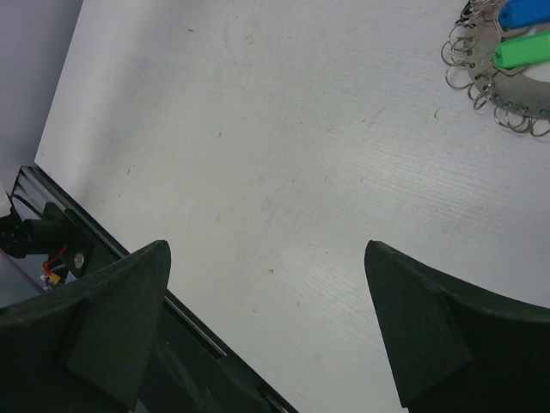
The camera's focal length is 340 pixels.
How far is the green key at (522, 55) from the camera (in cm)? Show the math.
Physical size ≈ 2.2 cm
Edges: (519, 38), (525, 65)
Apparent size = sqrt((525 - 519)^2 + (65 - 38)^2) = 28 px
Depth = focal length * physical size / apparent size = 340 * 2.2 / 28 = 26.7 cm
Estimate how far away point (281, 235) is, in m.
0.370
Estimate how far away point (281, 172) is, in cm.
38.0
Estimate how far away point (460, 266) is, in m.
0.273
